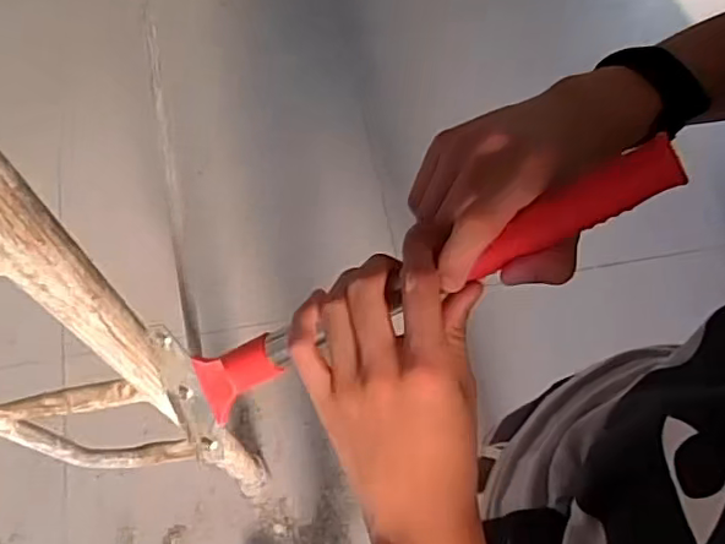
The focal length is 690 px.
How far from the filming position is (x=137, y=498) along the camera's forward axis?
1479mm

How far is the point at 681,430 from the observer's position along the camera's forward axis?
35.6 cm

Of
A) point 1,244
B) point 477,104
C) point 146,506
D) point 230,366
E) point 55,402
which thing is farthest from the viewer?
point 477,104

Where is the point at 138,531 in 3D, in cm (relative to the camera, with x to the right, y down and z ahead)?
(-47.3, 54.8, 146.0)

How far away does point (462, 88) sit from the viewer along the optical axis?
2496mm

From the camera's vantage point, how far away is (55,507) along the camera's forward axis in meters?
1.458

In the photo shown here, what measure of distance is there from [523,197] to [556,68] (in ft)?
7.664

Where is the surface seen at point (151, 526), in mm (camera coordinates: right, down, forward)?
(-449, 540, 1465)

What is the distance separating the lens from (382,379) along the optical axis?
1.088 feet

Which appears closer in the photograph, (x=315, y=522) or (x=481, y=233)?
(x=481, y=233)

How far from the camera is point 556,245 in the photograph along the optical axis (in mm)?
331

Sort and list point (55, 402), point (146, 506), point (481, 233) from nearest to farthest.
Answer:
point (481, 233)
point (55, 402)
point (146, 506)

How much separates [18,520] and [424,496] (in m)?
1.416

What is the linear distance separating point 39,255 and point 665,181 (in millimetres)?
334

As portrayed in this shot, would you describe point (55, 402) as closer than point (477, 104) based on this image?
Yes

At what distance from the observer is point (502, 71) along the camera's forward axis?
96.31 inches

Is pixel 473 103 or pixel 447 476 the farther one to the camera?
pixel 473 103

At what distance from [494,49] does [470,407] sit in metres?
2.292

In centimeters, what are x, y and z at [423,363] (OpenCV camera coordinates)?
(2.8, 4.3, 32.4)

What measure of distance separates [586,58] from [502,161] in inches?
92.42

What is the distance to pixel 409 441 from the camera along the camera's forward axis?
1.084 ft

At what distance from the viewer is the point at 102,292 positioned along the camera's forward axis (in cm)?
47.4

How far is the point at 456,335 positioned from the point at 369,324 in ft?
0.151
